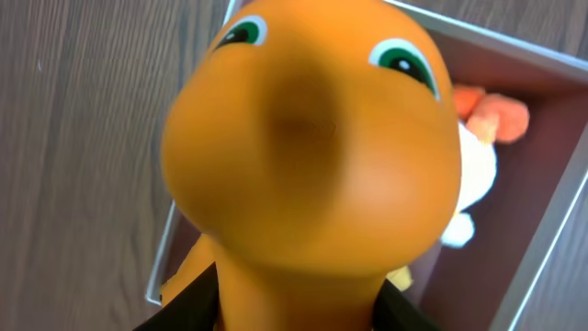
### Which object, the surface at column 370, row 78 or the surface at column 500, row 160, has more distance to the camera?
the surface at column 500, row 160

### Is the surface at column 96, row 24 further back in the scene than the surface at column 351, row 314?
yes

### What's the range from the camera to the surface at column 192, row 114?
approximately 6.4 centimetres

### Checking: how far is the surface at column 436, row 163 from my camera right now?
approximately 6.3 centimetres

